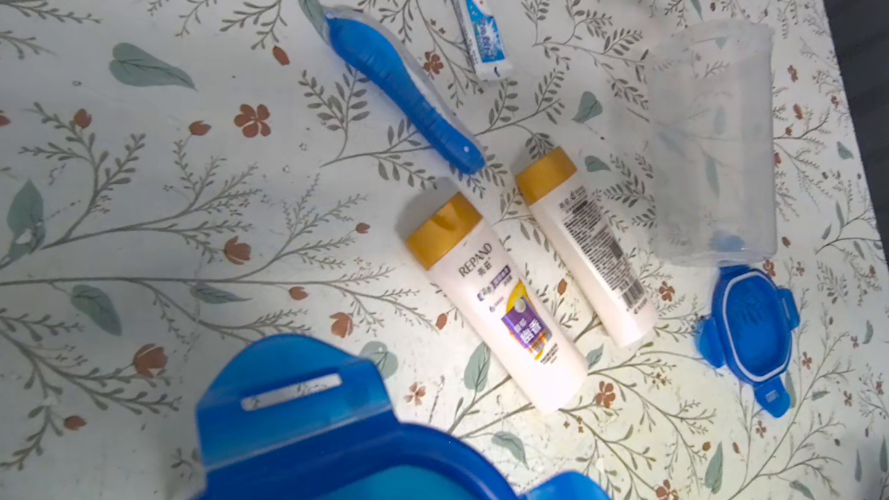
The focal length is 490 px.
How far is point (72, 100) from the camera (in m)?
0.199
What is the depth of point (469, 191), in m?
0.285
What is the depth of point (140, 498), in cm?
18.7
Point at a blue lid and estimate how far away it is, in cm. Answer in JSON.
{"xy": [743, 336], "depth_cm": 37.2}
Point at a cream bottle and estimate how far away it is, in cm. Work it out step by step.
Pixel: (457, 246)
Opposite edges: (432, 216), (574, 395)
Span in pixels = √((574 - 432)² + (395 - 216)²) = 228 px
Actual span ≈ 11.7 cm
Depth = focal length × actual span / span in pixels = 490 × 11.7 / 228 = 25.1 cm
